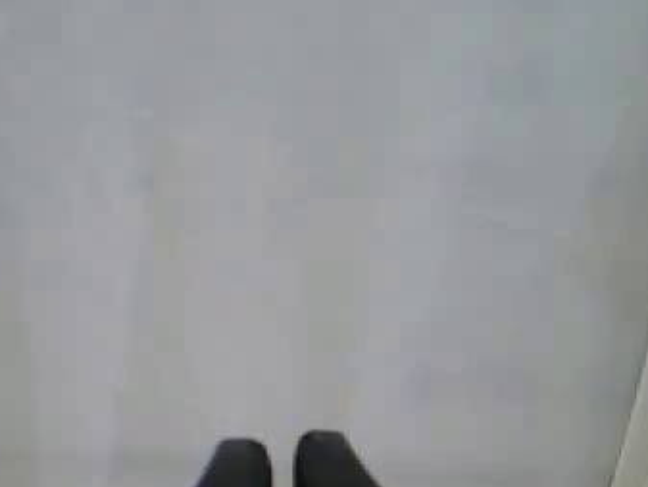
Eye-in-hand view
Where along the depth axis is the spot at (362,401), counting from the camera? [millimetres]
888 millimetres, roughly.
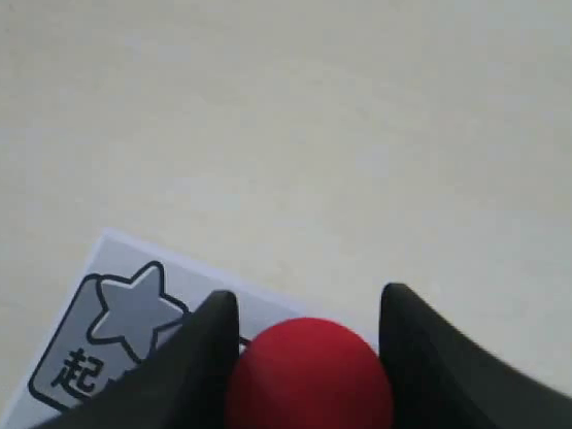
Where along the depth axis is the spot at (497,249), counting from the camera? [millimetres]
185 millimetres, roughly.
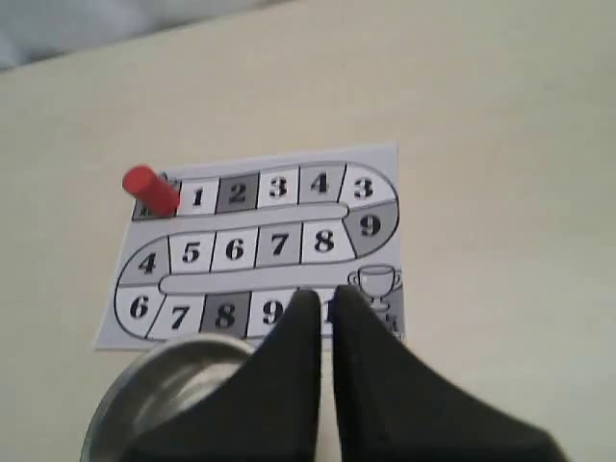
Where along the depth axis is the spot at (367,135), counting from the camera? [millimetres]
502 millimetres, roughly.
